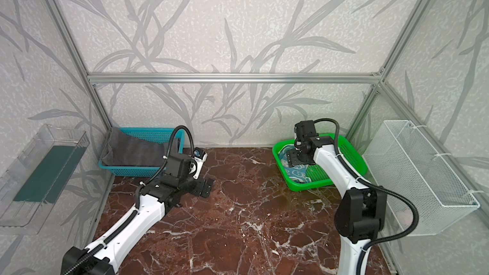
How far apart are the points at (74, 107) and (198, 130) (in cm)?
53.9
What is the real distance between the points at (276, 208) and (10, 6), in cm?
107.6
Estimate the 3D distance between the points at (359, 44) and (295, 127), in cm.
42.2
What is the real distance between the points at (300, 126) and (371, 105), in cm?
49.0
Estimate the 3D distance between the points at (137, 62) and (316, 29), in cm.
68.5
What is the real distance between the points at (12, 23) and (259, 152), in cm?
101.5
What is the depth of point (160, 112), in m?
1.12
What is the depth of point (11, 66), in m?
0.64
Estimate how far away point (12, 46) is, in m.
0.64
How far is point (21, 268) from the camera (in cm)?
67.7
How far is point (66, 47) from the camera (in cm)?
85.3
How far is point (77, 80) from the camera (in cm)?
92.8
